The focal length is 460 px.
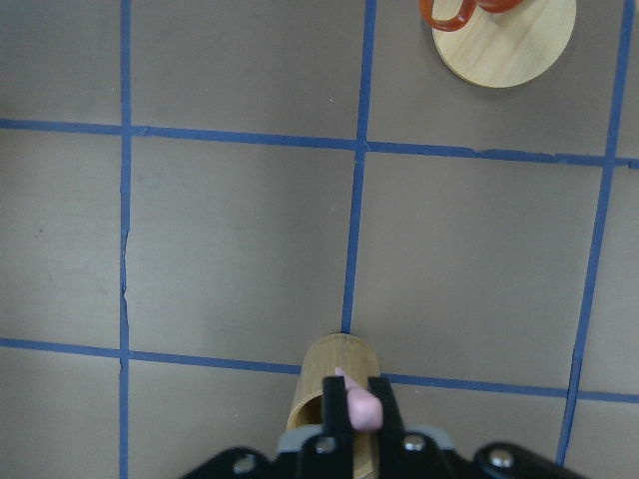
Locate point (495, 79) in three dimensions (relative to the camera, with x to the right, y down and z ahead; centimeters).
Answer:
(16.2, -14.9, 43.2)

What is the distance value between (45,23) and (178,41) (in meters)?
0.14

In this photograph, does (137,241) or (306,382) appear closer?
(306,382)

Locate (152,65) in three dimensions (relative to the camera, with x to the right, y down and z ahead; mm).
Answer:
(-168, -173, 460)

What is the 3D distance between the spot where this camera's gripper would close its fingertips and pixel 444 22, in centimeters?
29.4

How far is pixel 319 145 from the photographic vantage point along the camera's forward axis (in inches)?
18.21

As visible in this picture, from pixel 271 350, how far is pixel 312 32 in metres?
0.33

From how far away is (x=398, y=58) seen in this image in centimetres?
44.5

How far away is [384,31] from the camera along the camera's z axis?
44.2 cm

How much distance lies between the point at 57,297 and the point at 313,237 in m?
0.29

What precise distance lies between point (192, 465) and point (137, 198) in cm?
30.7

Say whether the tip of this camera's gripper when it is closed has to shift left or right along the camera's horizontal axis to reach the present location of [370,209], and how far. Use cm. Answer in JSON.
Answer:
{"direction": "right", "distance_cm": 3.8}

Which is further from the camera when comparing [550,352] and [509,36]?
[550,352]

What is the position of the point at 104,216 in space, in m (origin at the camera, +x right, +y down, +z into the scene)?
(-0.228, -0.025, 0.488)

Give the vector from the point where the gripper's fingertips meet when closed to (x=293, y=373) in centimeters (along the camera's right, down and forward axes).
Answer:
(-4.3, 8.7, 34.1)

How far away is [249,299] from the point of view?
1.614 ft

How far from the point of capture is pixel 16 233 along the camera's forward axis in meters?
0.50

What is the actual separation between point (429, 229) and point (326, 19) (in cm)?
22.6

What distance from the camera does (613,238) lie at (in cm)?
45.8

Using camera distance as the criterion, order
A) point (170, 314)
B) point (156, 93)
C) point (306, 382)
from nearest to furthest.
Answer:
point (306, 382)
point (156, 93)
point (170, 314)

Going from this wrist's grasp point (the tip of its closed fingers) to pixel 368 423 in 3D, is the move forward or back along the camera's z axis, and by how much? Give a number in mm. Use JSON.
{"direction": "back", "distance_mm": 27}

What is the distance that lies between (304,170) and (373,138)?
2.99 inches

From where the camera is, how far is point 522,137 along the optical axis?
0.45m

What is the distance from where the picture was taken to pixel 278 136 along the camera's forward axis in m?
0.46

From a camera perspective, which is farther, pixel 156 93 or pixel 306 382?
pixel 156 93

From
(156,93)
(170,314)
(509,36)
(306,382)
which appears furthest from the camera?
(170,314)

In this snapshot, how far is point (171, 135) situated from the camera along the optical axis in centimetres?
47.0
